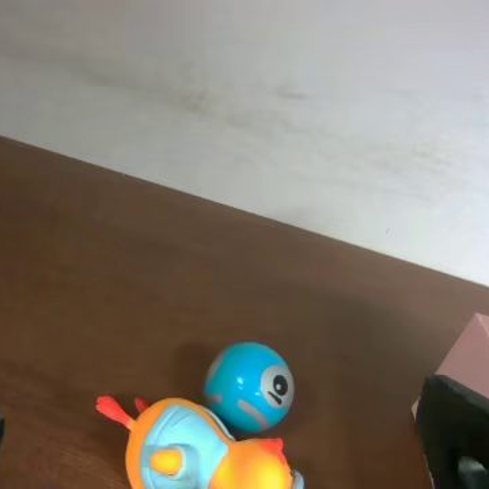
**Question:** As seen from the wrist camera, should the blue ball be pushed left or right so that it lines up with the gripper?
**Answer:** left

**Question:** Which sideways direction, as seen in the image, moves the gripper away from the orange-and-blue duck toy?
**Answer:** right

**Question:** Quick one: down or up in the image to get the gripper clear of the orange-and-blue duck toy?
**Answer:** up

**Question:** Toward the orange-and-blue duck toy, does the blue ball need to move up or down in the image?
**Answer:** down

